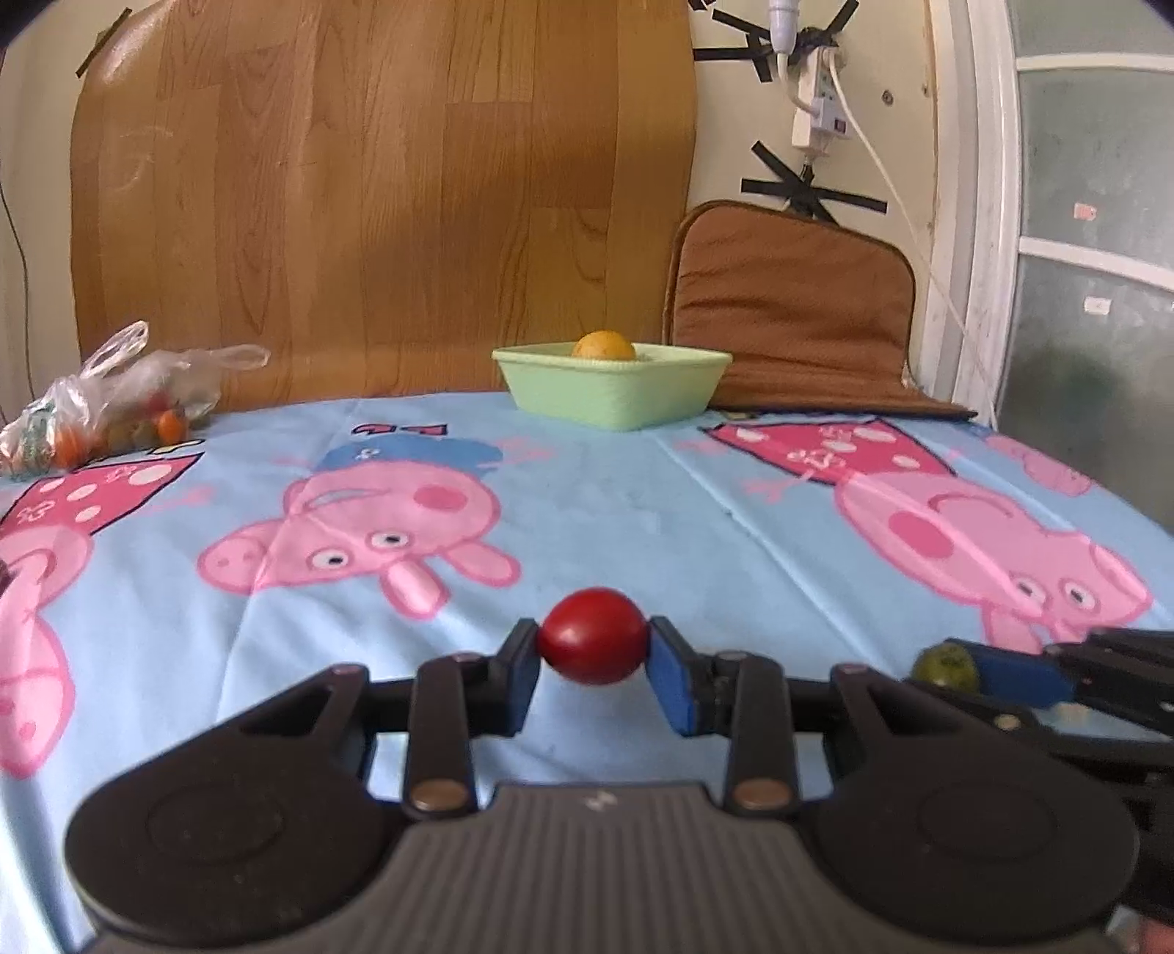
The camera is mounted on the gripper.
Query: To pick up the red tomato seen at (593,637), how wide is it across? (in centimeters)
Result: I'd say 2.6 centimeters.
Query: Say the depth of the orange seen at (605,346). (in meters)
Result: 0.506 meters from the camera.
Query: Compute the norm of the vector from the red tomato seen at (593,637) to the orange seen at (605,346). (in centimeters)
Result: Just about 41.4 centimeters.
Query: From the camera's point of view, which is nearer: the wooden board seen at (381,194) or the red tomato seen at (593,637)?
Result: The red tomato is the nearer one.
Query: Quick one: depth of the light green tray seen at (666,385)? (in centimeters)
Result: Roughly 41.6 centimeters.
